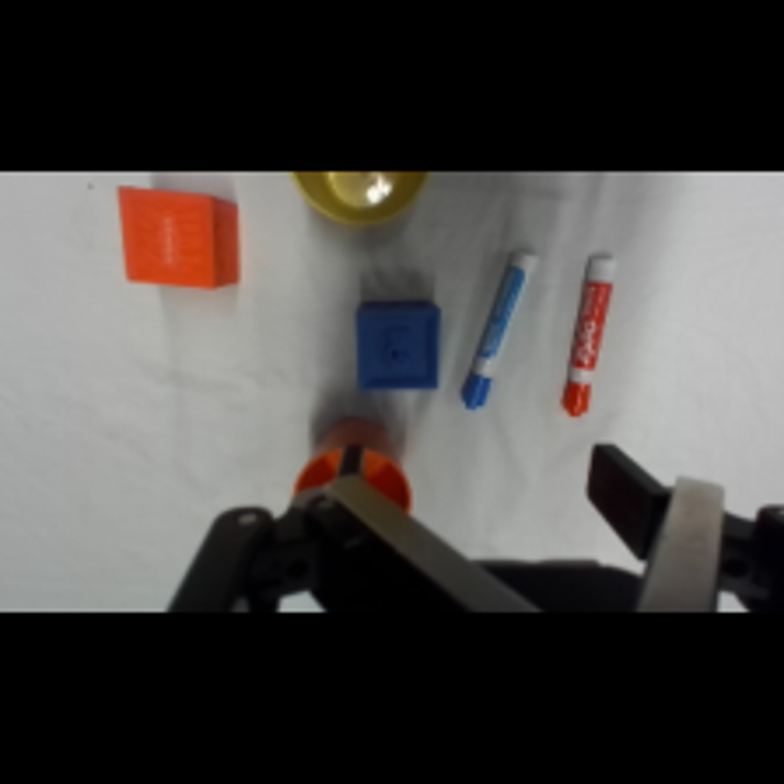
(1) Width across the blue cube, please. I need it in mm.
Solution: 54
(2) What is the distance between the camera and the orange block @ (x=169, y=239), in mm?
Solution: 268
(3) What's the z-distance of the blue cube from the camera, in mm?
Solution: 295
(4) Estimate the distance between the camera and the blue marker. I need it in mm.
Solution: 318
